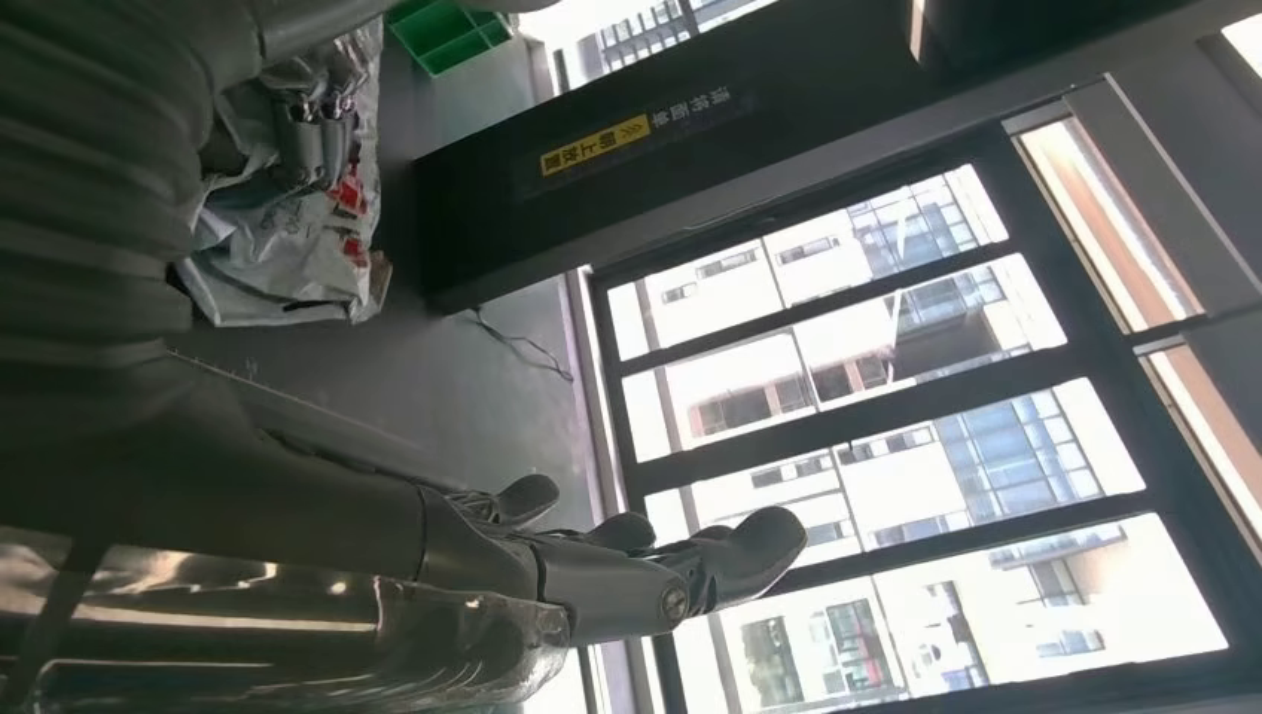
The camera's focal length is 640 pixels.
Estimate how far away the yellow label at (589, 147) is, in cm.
51.0
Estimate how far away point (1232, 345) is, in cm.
245.8
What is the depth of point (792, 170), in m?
0.462
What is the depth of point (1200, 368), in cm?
254.1
